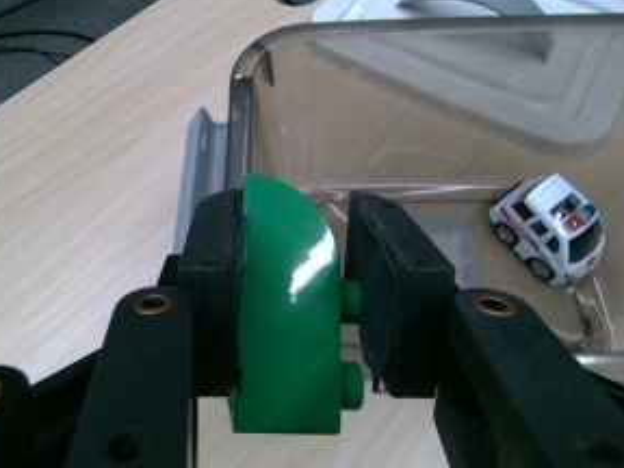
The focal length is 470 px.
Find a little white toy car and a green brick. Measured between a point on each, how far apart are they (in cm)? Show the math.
Little white toy car: pixel (551, 228), depth: about 26.7 cm
Green brick: pixel (287, 306), depth: about 9.0 cm
Offset in the image plane: about 16.3 cm
Depth offset = 26.7 - 9.0 = 17.7 cm
Distance = sqrt(offset in the image plane^2 + depth offset^2) = sqrt(16.3^2 + 17.7^2) = 24.1 cm
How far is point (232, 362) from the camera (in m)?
0.08
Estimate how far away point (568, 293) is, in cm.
28.9
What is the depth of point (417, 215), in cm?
31.9
